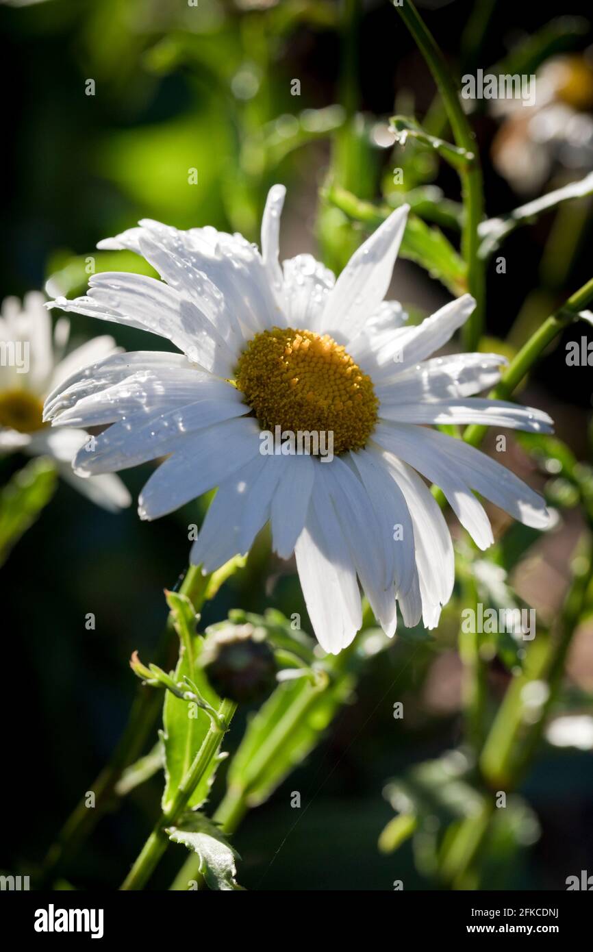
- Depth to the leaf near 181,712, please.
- 230 mm.
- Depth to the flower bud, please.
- 212 mm.
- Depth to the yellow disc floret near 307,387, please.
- 222 mm.
